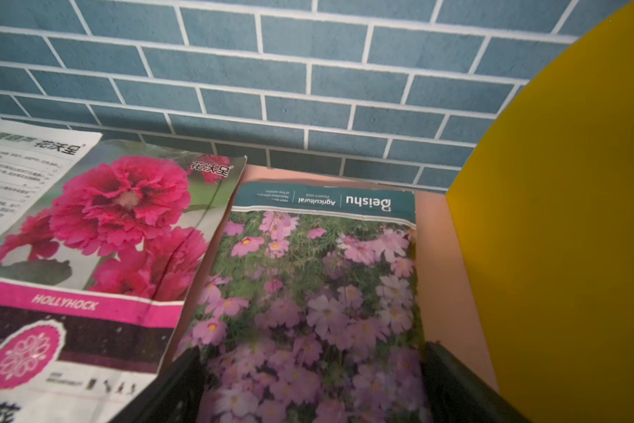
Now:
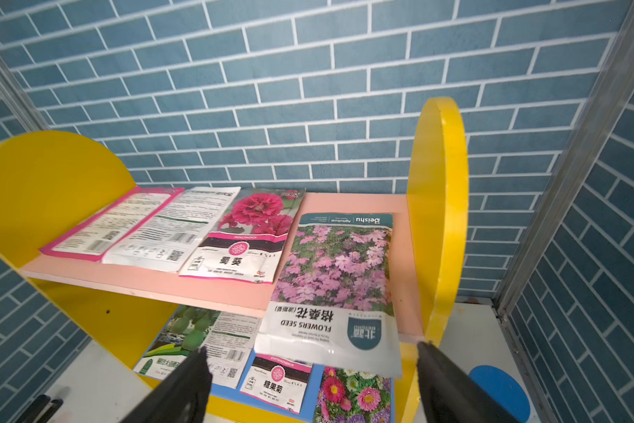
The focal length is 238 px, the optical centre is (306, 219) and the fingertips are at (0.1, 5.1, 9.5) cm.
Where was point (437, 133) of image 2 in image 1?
out of view
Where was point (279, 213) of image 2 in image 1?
[176, 224]
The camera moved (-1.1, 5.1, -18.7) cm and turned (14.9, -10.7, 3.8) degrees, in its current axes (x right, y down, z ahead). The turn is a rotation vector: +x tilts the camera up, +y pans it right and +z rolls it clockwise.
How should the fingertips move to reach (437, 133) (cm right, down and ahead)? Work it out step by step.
Match in image 1: out of view, so can't triangulate
Estimated depth ≈ 17.5 cm
Right of the camera ≈ 9.6 cm
Down from the camera ≈ -5.9 cm
From the fingertips = (right, down, depth) - fingertips = (9.6, -5.9, 17.5) - (0.1, 5.1, 9.5) = (9.5, -11.0, 8.0) cm
Between the fingers? no
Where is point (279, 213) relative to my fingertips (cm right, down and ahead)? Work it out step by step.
Match in image 1: (176, 224)
Lens distortion: small
With the camera's turn undone = (176, 224) rotated by (-14.9, 10.7, -3.8) degrees = (228, 292)
Disparity in y = 292 - 213 = 79 px
Pixels from centre = 292 - 219 = 73 px
Depth = (focal length · move down - pixels from centre · move ahead) / disparity = (238 · 5.1 - 73 · (-18.7)) / 79 = (1213.8 - (-1365.1)) / 79 = 2578.9 / 79 = 32.6 cm
Right of the camera = (x - centre x) · depth / focal length = (279 - 306) · 32.6 / 238 = -3.7 cm
Down from the camera = (y - centre y) · depth / focal length = (213 - 219) · 32.6 / 238 = -0.8 cm
From the fingertips = (right, down, depth) - fingertips = (-3.7, -0.8, 32.6) - (0.1, 5.1, 9.5) = (-3.8, -5.9, 23.1) cm
Between the fingers? no
